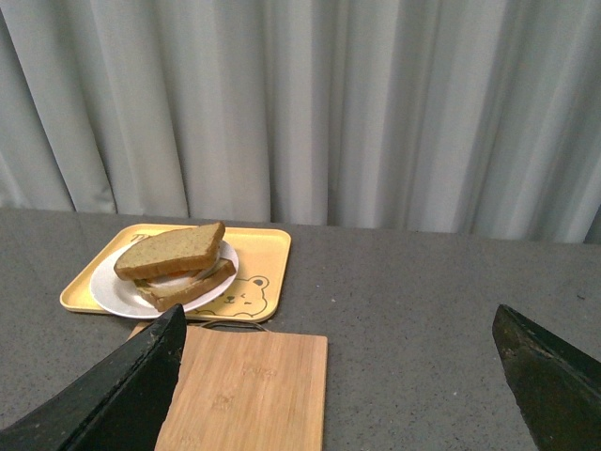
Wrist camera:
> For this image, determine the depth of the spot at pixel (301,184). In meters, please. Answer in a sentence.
The camera is separated from the spot at pixel (301,184) by 0.699 m.
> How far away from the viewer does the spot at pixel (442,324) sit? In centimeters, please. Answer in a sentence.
In camera coordinates, the spot at pixel (442,324) has a depth of 49.3 cm.
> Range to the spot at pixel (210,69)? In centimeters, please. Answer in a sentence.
From the viewpoint of this photo, the spot at pixel (210,69) is 58.5 cm away.
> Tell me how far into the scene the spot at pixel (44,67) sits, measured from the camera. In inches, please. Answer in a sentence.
The spot at pixel (44,67) lies at roughly 23.5 in from the camera.
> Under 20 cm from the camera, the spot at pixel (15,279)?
Nope
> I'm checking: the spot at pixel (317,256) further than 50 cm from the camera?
Yep
